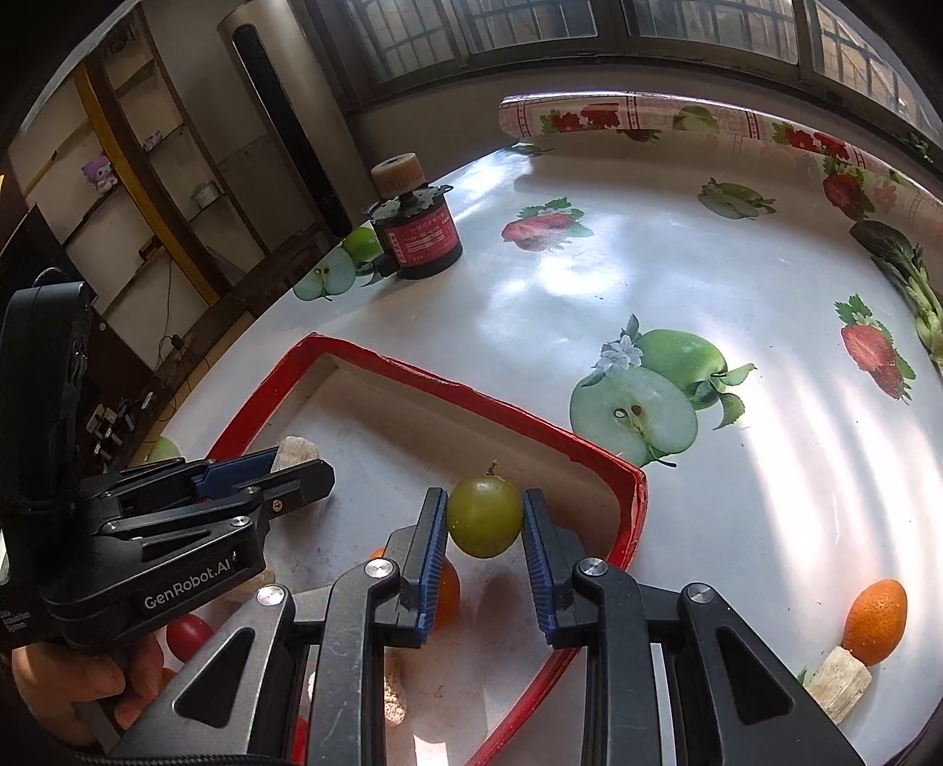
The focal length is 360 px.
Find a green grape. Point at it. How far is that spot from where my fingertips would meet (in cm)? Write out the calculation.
Where the fingertips would meet: at (483, 505), depth ≈ 12.9 cm
Green grape: at (486, 506), depth ≈ 10.8 cm
Forward = object depth − fingertip depth = 10.8 − 12.9 = -2.1 cm
Right of the fingertips ≈ 0.1 cm
Down from the fingertips ≈ -0.6 cm
Distance = √(forward² + right² + down²) = √((-2.1)² + 0.1² + (-0.6)²) = 2.2 cm
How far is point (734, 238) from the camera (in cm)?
20.5
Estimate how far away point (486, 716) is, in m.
0.096
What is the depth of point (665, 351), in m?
0.168
